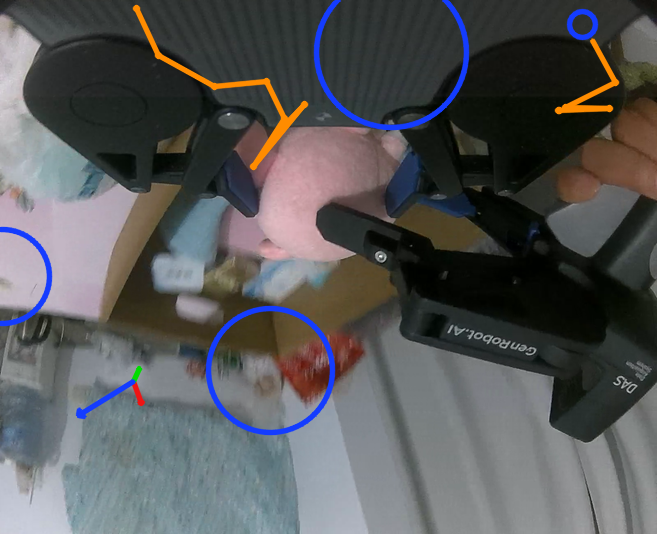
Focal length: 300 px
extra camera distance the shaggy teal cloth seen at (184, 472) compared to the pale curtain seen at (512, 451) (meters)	0.42
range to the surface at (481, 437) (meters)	1.13
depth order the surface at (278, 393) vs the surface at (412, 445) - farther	surface at (278, 393)
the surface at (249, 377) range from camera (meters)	1.89
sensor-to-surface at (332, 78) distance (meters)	0.04
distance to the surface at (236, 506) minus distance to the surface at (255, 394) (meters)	-0.54
